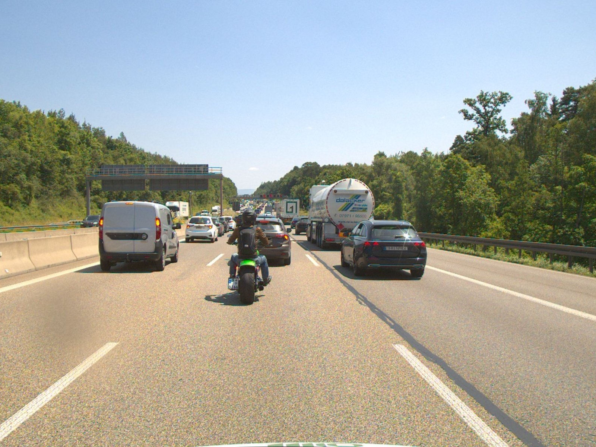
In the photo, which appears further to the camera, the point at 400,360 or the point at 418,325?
the point at 418,325

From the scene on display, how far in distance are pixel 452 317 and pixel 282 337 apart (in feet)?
10.6

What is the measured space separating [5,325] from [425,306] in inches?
270

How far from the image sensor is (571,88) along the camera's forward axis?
7806 centimetres

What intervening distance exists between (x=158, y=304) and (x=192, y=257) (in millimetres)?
11604

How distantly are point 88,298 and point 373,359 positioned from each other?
6520 millimetres

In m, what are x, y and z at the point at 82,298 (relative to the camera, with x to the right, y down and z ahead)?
(-4.07, 1.35, 11.24)

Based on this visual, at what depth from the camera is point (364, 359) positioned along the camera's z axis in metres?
6.69

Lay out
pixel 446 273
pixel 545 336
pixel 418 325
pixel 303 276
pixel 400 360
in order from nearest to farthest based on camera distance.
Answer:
pixel 400 360 < pixel 545 336 < pixel 418 325 < pixel 303 276 < pixel 446 273

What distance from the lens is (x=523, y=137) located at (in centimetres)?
6677

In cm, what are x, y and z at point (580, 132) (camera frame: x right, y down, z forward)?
(2560, -787, 5521)

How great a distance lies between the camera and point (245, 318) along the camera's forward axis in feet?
30.5

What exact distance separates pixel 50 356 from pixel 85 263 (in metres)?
13.2

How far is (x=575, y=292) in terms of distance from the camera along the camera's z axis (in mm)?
13031

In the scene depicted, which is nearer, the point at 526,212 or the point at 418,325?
the point at 418,325

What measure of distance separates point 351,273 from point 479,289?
453cm

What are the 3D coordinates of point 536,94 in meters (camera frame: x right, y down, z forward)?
(26.32, -13.54, 66.90)

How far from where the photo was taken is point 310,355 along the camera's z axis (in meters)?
6.66

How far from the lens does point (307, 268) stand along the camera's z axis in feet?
60.7

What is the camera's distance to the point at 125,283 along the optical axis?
545 inches

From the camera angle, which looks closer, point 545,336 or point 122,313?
point 545,336

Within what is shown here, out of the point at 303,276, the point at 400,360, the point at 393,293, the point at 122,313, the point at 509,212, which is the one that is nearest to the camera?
the point at 400,360

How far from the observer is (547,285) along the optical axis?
14453 mm
